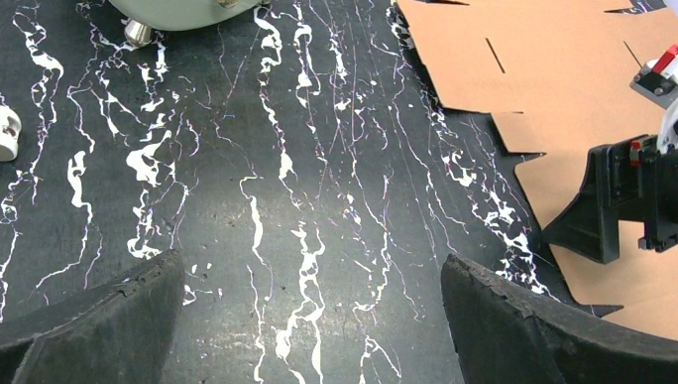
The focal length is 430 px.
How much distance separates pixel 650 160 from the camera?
1.145 feet

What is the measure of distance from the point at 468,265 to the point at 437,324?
26.5 cm

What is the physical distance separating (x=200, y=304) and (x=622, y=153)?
0.36 meters

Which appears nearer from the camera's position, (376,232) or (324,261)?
(324,261)

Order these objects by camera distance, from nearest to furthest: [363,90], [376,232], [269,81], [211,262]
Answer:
[211,262] → [376,232] → [269,81] → [363,90]

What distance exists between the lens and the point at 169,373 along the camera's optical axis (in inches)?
11.59

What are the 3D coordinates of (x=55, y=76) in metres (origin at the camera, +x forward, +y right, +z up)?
(0.377, -0.258, 0.105)

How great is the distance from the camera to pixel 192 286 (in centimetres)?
32.7

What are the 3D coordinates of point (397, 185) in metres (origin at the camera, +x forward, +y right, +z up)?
(0.429, 0.058, 0.007)

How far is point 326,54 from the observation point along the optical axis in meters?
0.49

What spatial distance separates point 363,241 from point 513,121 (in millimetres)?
261

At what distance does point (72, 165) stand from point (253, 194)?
5.95 inches

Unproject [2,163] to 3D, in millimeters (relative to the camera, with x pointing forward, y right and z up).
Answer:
(329, -270, 23)

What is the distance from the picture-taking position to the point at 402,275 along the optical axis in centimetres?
38.4

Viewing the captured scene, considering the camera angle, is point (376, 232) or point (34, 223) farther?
point (376, 232)

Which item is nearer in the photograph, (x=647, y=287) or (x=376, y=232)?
(x=376, y=232)

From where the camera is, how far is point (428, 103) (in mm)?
494

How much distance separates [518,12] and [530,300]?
638 mm

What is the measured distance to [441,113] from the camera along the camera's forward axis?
49.2 centimetres

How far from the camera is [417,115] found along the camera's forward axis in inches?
18.93

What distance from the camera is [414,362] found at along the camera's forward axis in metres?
0.35

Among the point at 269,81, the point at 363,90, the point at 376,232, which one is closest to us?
the point at 376,232

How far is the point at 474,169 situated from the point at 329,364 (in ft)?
0.85
